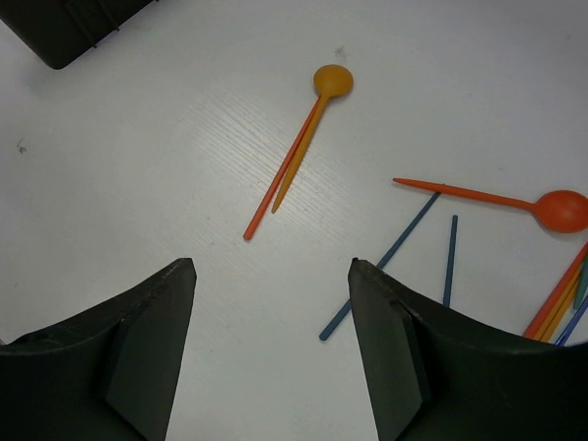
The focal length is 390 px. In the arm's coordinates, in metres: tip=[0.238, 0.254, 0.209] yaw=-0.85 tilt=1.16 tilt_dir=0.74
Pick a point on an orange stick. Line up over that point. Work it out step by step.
Orange stick: at (276, 183)
Going straight down, the gripper lands at: (283, 305)
Error right in the picture ≈ -0.005 m
Error up in the picture ≈ 0.115 m
Picture right, in the arm's axes = (cos(yaw), sin(yaw)) = (cos(-0.85), sin(-0.85)) = (0.660, -0.751)
Picture up, in the arm's axes = (-sin(yaw), cos(yaw)) = (0.751, 0.660)
Move = error right × picture right + error up × picture up = -0.005 × (0.660, -0.751) + 0.115 × (0.751, 0.660) = (0.083, 0.080) m
Target = tip + move = (0.238, 0.254) + (0.083, 0.080) = (0.321, 0.334) m
Distance to move = √(0.083² + 0.080²) = 0.115 m
Lined up before the move (within 0.02 m)? 0.115 ≥ 0.02, so no
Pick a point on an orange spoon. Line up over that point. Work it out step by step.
Orange spoon: at (560, 207)
Going straight down, the gripper lands at: (283, 305)
Error right in the picture ≈ 0.250 m
Error up in the picture ≈ 0.083 m
Picture right, in the arm's axes = (cos(yaw), sin(yaw)) = (cos(-0.85), sin(-0.85)) = (0.660, -0.751)
Picture up, in the arm's axes = (-sin(yaw), cos(yaw)) = (0.751, 0.660)
Move = error right × picture right + error up × picture up = 0.250 × (0.660, -0.751) + 0.083 × (0.751, 0.660) = (0.227, -0.133) m
Target = tip + move = (0.238, 0.254) + (0.227, -0.133) = (0.465, 0.121) m
Distance to move = √(0.227² + (-0.133)²) = 0.263 m
Lined up before the move (within 0.02 m)? 0.263 ≥ 0.02, so no
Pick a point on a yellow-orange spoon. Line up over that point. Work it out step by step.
Yellow-orange spoon: at (332, 80)
Going straight down, the gripper lands at: (283, 305)
Error right in the picture ≈ 0.053 m
Error up in the picture ≈ 0.226 m
Picture right, in the arm's axes = (cos(yaw), sin(yaw)) = (cos(-0.85), sin(-0.85)) = (0.660, -0.751)
Picture up, in the arm's axes = (-sin(yaw), cos(yaw)) = (0.751, 0.660)
Move = error right × picture right + error up × picture up = 0.053 × (0.660, -0.751) + 0.226 × (0.751, 0.660) = (0.205, 0.109) m
Target = tip + move = (0.238, 0.254) + (0.205, 0.109) = (0.443, 0.363) m
Distance to move = √(0.205² + 0.109²) = 0.232 m
Lined up before the move (within 0.02 m)? 0.232 ≥ 0.02, so no
